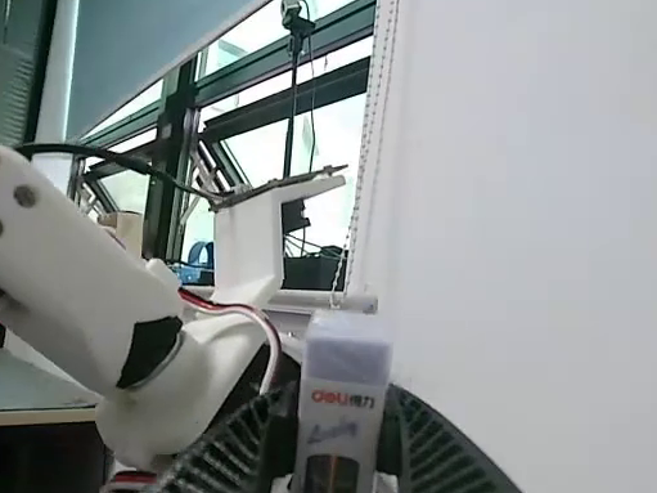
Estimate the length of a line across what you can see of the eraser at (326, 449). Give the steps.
Physical size: about 1.6 cm
Edge pixels: (297, 447), (375, 455)
Apparent size = sqrt((375 - 297)^2 + (455 - 447)^2) = 78 px
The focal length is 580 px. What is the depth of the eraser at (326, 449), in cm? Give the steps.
Depth = focal length * physical size / apparent size = 580 * 1.6 / 78 = 11.9 cm
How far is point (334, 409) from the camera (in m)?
0.118
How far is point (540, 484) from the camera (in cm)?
52.8
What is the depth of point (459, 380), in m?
0.615
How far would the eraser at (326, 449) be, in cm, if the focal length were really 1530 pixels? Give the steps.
Depth = focal length * physical size / apparent size = 1530 * 1.6 / 78 = 31.4 cm
